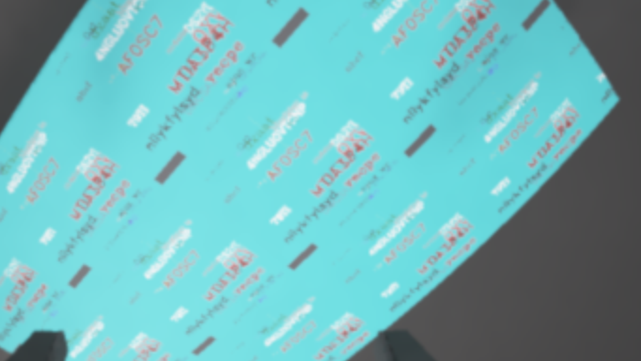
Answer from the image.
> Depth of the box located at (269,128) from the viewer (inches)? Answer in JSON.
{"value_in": 5.7}
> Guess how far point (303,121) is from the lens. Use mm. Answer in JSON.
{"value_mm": 146}
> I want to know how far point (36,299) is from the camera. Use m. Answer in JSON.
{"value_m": 0.161}
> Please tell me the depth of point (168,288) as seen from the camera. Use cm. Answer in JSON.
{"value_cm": 16.7}
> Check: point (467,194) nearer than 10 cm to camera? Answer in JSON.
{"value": false}
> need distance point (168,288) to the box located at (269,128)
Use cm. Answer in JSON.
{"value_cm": 6.5}
